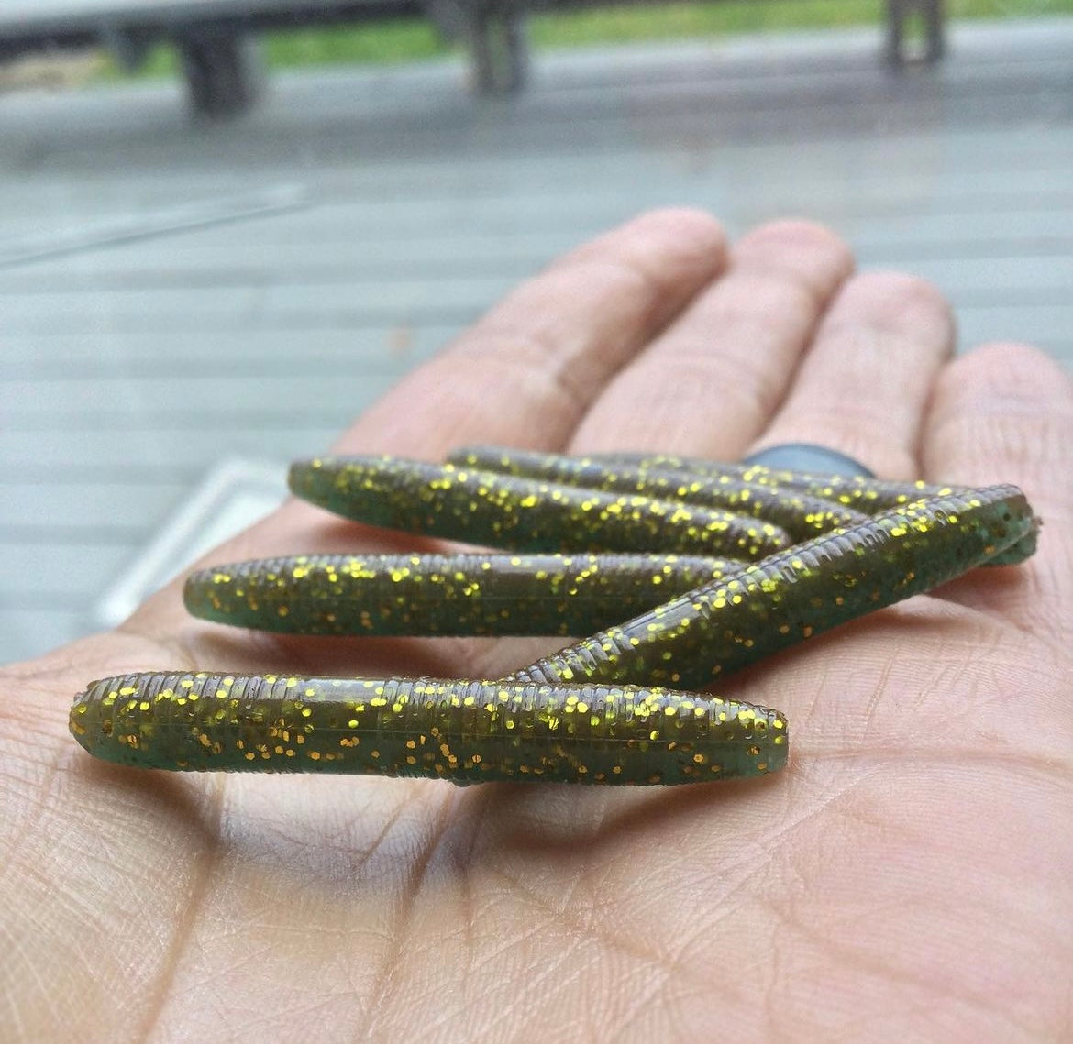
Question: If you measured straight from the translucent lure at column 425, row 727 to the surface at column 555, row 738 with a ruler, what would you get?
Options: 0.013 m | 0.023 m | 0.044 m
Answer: 0.013 m

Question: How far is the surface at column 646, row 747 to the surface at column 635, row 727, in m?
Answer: 0.002 m

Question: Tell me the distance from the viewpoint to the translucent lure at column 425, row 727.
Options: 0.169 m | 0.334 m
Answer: 0.169 m

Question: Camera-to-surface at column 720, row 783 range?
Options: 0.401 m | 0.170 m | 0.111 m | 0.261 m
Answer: 0.170 m

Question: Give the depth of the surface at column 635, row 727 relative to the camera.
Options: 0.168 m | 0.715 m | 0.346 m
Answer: 0.168 m

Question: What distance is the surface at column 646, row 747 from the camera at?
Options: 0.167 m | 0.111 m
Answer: 0.167 m

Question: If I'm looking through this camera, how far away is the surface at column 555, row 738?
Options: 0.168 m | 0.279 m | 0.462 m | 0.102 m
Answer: 0.168 m

